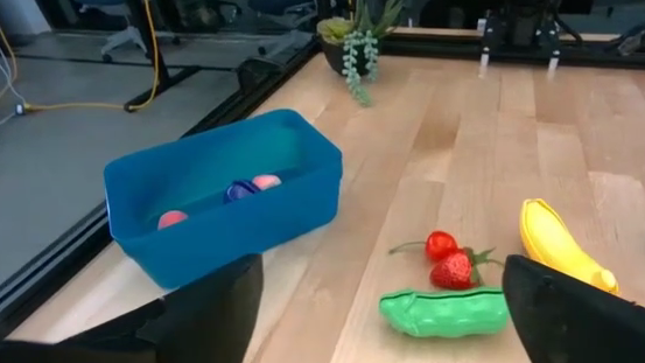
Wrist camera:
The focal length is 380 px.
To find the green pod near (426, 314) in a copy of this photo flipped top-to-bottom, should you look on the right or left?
right
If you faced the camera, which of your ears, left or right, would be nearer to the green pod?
left
